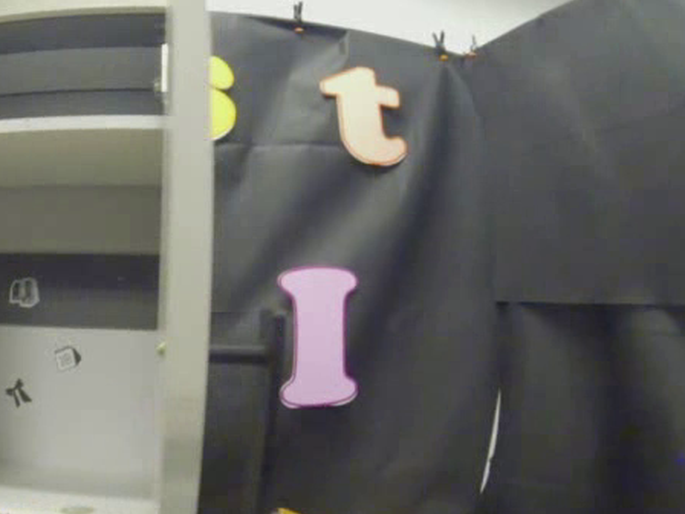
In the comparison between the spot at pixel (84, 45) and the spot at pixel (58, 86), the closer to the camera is the spot at pixel (84, 45).
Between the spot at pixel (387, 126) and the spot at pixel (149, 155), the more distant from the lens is the spot at pixel (387, 126).
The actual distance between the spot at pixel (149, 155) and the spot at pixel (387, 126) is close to 22.3 cm.
